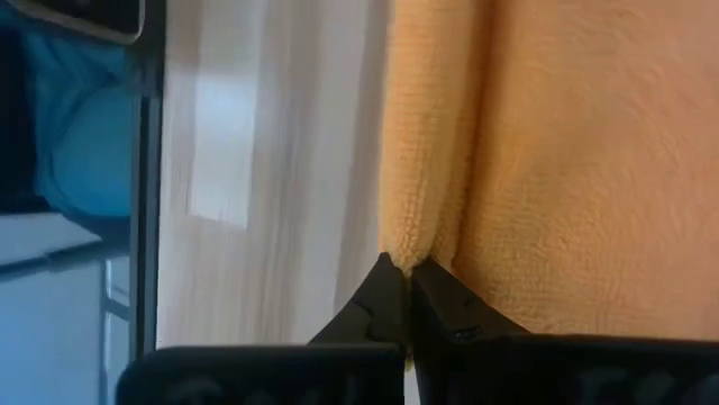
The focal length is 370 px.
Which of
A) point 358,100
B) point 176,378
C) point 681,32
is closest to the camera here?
point 176,378

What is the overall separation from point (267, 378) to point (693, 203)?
0.10 m

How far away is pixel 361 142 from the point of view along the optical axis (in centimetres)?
11.7

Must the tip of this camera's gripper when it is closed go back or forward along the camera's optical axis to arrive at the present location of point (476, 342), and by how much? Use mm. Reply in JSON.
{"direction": "back", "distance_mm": 51}

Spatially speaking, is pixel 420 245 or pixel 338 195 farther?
pixel 338 195

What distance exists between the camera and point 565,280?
0.09 meters

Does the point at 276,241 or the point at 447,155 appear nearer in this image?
the point at 447,155

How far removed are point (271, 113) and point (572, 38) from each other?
0.311 ft

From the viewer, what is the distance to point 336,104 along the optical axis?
12.0cm

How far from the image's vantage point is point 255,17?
0.425ft

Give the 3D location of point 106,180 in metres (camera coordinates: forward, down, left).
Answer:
(0.462, -0.030, 0.325)

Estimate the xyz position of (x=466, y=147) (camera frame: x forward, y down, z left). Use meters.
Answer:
(0.100, -0.015, -0.029)

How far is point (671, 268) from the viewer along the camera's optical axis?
0.283 ft

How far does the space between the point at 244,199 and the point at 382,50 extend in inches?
2.97

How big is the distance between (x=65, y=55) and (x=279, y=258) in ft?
1.68

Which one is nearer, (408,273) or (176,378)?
(176,378)

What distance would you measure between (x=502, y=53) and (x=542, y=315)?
6.9cm

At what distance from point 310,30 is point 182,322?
0.450ft

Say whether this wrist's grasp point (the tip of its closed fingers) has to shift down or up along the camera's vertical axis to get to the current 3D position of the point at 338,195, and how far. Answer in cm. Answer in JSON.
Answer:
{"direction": "up", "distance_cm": 2.2}

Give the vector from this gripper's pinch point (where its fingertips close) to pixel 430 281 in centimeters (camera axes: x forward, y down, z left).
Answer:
(-2.5, -0.1, -0.5)

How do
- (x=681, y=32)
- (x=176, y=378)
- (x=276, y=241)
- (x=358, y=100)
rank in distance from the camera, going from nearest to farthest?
(x=176, y=378) → (x=681, y=32) → (x=358, y=100) → (x=276, y=241)

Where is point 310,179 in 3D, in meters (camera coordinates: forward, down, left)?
(0.128, -0.009, 0.018)

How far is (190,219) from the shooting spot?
157mm

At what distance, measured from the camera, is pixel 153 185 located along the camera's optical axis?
0.17 meters

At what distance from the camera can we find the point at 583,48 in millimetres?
87

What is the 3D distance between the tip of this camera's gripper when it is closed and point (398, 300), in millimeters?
35

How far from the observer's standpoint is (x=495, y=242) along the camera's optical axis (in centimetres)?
9.8
